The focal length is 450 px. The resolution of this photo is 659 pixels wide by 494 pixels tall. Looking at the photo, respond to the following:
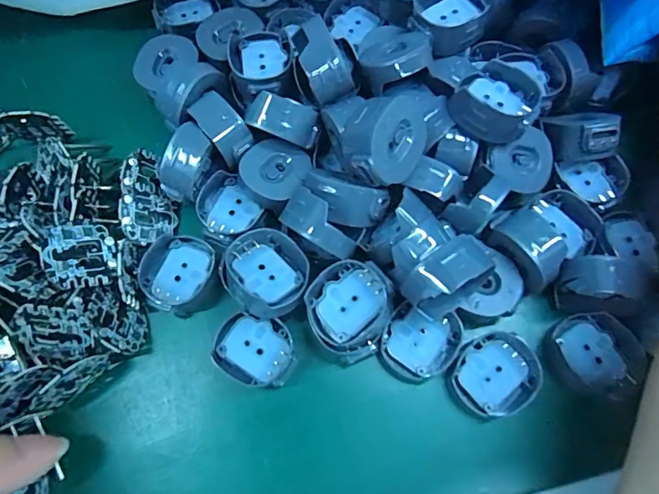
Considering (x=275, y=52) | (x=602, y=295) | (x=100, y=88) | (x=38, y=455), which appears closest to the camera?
(x=38, y=455)

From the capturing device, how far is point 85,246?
14.9 cm

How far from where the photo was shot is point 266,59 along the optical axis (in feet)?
0.59

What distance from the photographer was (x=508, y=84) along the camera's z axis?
0.16 meters

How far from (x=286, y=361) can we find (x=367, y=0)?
15.9 cm

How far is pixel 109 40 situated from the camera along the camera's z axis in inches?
8.12

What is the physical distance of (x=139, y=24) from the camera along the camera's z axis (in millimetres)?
206

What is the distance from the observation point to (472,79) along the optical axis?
0.17m

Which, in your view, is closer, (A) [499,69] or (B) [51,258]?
(B) [51,258]

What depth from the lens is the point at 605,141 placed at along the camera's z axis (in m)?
0.17

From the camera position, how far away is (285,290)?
5.98 inches

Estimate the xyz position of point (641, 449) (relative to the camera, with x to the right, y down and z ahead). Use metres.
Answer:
(0.078, 0.050, 0.112)

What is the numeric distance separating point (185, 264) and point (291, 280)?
42 mm

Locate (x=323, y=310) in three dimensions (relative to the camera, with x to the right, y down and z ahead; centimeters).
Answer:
(-0.2, 2.2, 15.3)

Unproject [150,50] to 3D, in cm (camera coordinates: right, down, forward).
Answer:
(-7.4, -8.1, 18.8)

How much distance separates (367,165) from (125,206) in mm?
89

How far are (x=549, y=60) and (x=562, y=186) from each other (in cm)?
4.9

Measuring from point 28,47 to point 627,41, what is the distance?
0.24 meters

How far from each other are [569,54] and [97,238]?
0.599 feet

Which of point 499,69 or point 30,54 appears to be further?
point 30,54

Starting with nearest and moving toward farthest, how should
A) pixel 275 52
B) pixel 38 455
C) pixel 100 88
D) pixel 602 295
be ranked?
pixel 38 455 < pixel 602 295 < pixel 275 52 < pixel 100 88

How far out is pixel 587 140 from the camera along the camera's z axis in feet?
0.55

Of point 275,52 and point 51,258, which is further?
point 275,52
